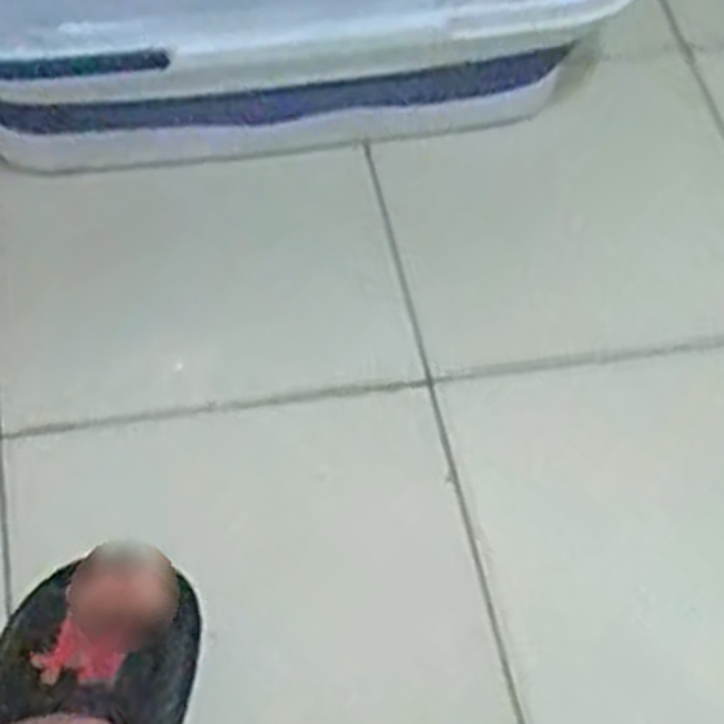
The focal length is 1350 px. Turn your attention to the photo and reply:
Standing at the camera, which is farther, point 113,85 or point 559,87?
point 559,87

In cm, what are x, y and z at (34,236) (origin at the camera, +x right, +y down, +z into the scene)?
(-23.2, -8.9, 95.7)

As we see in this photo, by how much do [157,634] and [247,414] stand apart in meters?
0.21

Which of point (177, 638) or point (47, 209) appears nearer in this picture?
point (177, 638)

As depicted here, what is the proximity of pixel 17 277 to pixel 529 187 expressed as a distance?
394 millimetres

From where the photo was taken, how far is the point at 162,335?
98.4 cm

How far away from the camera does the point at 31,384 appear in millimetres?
953

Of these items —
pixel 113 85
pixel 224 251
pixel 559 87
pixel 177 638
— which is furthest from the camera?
pixel 559 87

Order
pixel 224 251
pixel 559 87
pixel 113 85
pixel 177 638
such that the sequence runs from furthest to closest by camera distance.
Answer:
pixel 559 87 → pixel 224 251 → pixel 113 85 → pixel 177 638

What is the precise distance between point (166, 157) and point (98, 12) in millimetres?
171

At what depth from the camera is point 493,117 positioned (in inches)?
42.17

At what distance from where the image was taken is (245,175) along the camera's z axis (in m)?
0.98

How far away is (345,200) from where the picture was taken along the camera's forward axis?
1.00m

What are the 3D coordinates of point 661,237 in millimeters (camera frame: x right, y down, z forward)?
(232, -96, 1050)

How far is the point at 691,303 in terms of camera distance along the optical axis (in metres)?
1.03

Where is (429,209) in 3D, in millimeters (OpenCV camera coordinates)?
(52, -116, 1030)

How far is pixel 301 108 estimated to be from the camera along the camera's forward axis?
0.95 metres

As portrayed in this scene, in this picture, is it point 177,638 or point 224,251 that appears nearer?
point 177,638

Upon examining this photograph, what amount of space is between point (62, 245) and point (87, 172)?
5.5 centimetres

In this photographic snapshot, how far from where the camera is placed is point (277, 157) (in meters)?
0.98

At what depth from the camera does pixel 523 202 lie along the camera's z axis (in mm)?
1049

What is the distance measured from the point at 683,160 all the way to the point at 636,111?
58 mm

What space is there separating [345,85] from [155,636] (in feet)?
1.36
